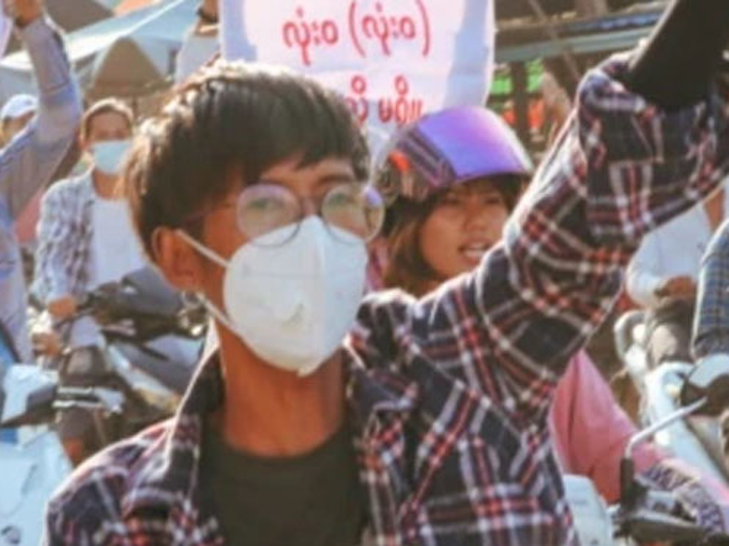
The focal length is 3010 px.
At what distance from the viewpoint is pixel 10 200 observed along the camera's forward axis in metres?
7.53

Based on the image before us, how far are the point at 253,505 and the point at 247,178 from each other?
37cm

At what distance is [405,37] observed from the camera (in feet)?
31.9

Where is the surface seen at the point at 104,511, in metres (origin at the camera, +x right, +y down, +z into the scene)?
(-0.28, 0.26, 3.24)

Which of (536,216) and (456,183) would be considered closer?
(536,216)

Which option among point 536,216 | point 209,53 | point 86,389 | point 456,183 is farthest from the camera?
point 209,53

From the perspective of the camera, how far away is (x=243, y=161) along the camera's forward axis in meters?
3.36

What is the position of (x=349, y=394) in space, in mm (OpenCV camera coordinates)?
(-16, 132, 3268)

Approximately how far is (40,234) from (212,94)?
820cm

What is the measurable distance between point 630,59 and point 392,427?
0.49 meters

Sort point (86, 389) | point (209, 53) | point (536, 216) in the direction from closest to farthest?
point (536, 216) → point (86, 389) → point (209, 53)

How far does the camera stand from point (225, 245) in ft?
11.2

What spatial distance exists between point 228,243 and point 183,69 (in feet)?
17.7

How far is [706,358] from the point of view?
699 cm

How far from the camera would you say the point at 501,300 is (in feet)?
10.3

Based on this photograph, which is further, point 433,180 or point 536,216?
point 433,180

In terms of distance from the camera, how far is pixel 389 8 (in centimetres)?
980

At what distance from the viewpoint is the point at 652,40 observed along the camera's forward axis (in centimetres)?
297

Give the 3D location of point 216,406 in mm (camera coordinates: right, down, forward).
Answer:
(-166, 151, 3406)

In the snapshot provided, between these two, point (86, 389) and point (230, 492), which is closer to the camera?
point (230, 492)

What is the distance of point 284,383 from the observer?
11.1 feet

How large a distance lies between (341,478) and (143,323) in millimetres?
4280

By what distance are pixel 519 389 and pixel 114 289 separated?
4.38 metres
